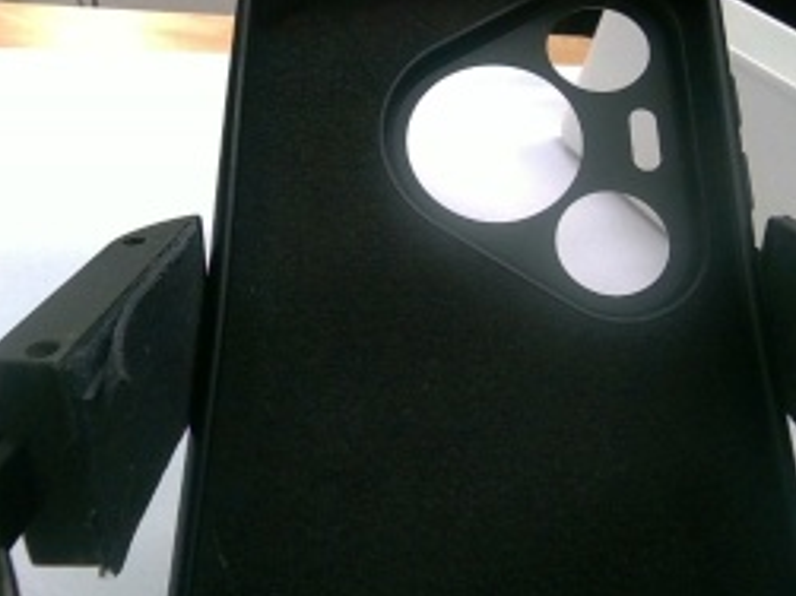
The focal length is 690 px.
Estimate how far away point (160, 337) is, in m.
0.076
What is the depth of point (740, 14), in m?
0.371
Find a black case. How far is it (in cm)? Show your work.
Position in the image: (489, 454)
Opposite edges: (212, 276), (751, 279)
Apparent size = √((751 − 212)² + (279 − 276)²) = 539 px
Actual size ≈ 6.9 cm
Depth = focal length × actual size ÷ apparent size = 690 × 6.9 ÷ 539 = 8.8 cm
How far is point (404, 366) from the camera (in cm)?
8.6
